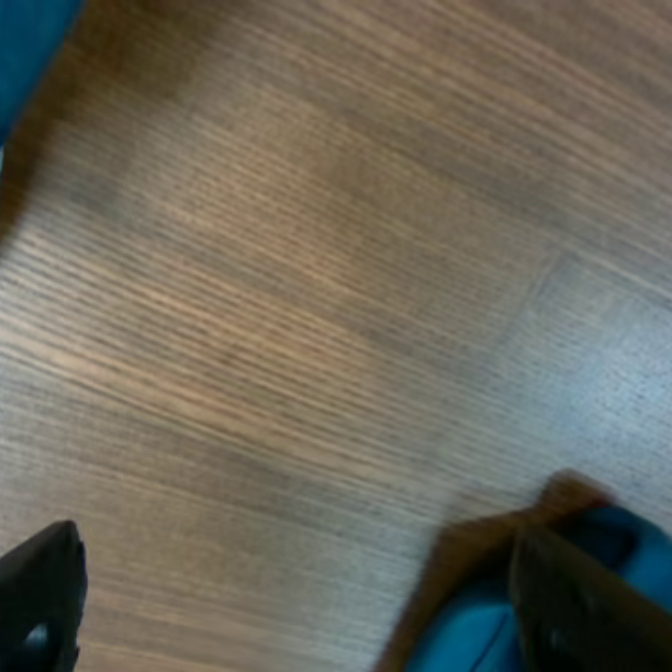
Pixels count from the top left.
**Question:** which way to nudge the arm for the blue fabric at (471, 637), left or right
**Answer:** right

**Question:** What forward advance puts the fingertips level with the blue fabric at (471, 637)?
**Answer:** around 3.1 inches

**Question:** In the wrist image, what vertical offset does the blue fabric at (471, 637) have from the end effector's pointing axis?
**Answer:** down 4.8 inches

